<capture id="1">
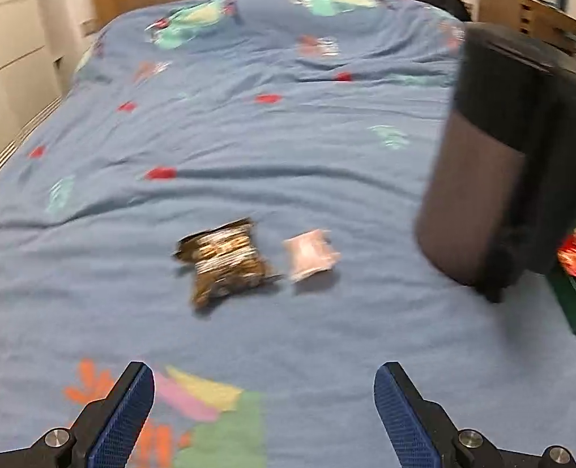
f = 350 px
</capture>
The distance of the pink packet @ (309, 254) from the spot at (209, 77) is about 27 in.
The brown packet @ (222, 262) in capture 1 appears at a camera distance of 12 in.
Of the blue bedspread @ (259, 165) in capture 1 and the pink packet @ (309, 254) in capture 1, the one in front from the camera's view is the pink packet.
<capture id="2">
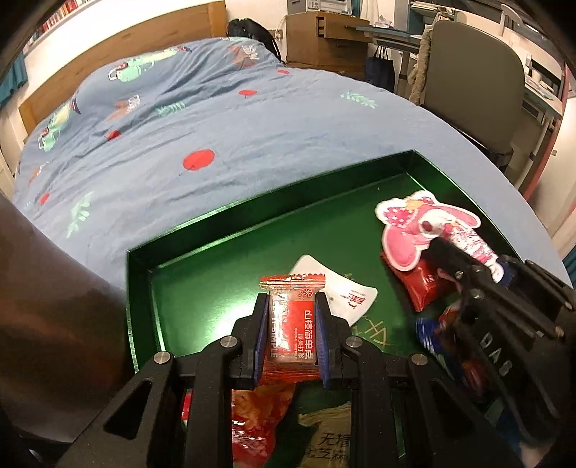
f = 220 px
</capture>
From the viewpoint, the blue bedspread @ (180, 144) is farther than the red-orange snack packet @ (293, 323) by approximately 7 in.
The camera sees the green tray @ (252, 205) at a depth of 7 in.
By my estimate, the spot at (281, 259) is 7 in from the camera.
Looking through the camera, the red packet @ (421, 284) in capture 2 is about 5 in away.
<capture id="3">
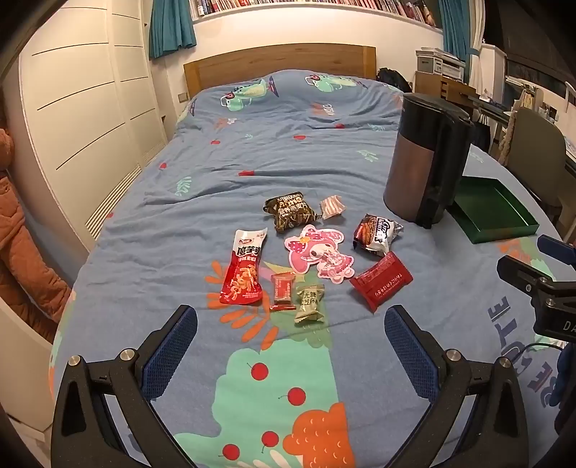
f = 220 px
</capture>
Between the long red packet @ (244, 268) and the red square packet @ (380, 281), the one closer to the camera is the red square packet.
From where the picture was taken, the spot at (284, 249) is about 14 in away.
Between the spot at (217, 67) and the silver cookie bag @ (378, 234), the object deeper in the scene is the spot at (217, 67).
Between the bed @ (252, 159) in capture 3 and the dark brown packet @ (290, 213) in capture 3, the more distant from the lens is the bed.
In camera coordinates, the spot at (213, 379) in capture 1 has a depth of 10 in.
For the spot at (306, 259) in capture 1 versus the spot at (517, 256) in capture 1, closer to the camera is the spot at (517, 256) in capture 1.
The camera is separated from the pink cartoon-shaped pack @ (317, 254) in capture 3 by 13 in.
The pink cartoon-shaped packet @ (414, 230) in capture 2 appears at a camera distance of 6 in.
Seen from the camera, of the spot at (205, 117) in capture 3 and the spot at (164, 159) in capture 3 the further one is the spot at (205, 117) in capture 3.
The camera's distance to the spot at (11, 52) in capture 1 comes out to 37 in.
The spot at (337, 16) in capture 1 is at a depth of 39 in.
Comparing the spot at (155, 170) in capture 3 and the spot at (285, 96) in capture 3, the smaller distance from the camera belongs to the spot at (155, 170) in capture 3.
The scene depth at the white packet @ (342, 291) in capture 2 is 6 in.
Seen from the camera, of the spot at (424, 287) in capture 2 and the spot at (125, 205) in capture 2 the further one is the spot at (125, 205) in capture 2.
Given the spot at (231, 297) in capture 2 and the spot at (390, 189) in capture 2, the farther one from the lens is the spot at (390, 189) in capture 2.
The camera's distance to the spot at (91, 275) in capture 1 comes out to 13 in.
